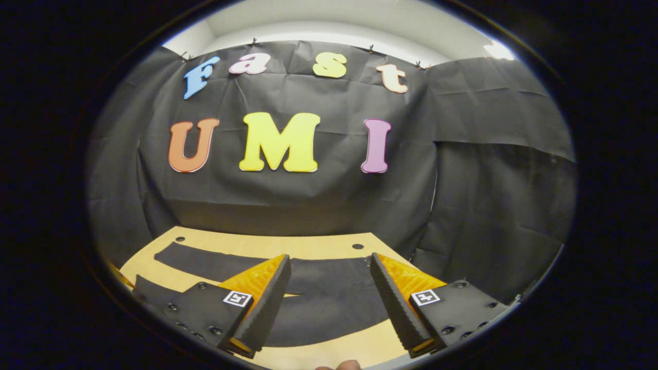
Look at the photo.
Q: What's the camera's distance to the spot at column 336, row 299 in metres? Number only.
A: 0.356
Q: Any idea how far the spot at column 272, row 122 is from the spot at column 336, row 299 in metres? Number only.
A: 0.796
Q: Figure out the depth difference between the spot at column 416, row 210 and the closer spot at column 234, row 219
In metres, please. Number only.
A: 0.235
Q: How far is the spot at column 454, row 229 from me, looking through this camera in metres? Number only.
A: 0.793
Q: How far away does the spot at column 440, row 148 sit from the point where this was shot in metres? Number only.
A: 0.851
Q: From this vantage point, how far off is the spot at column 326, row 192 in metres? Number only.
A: 0.771
